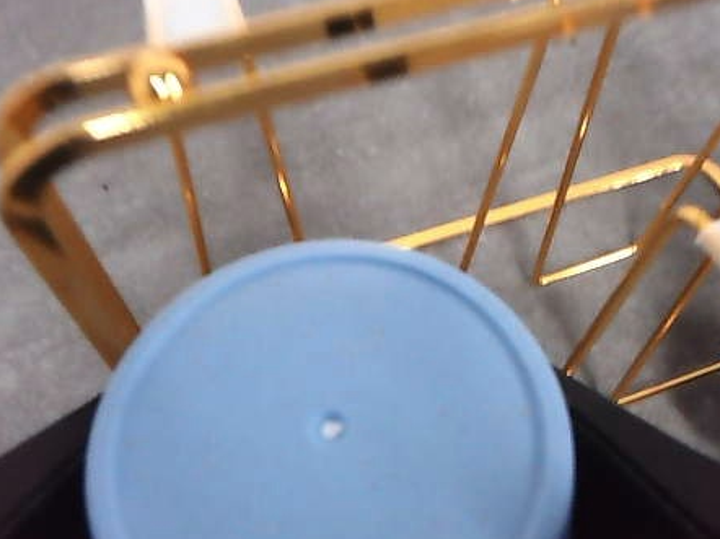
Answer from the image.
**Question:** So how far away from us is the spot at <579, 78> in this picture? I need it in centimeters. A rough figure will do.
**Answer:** 35 centimeters

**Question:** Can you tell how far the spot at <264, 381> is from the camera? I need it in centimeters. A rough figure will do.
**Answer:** 10 centimeters

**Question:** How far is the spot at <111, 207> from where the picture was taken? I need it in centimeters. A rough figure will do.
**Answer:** 32 centimeters

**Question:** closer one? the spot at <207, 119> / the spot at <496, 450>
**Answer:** the spot at <496, 450>

